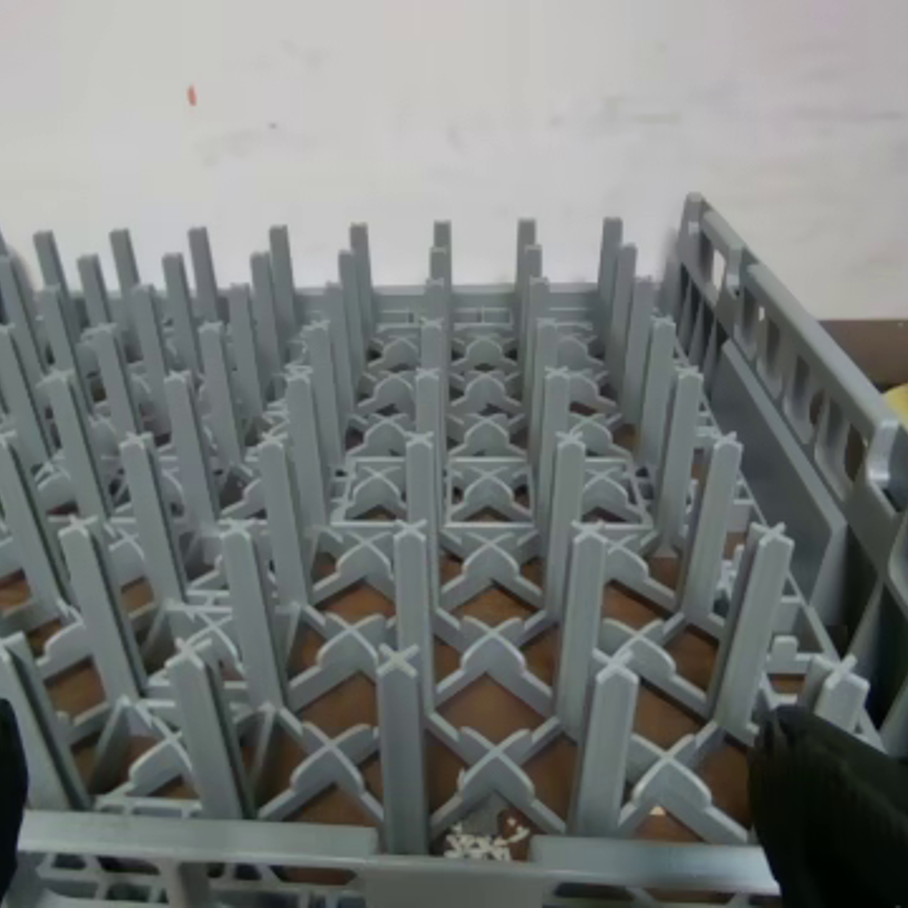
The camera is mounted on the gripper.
Input: Advance the TCP 5 inches along its approach direction: would it remain short of the rack at pixel (x=384, y=505)?
Output: Yes
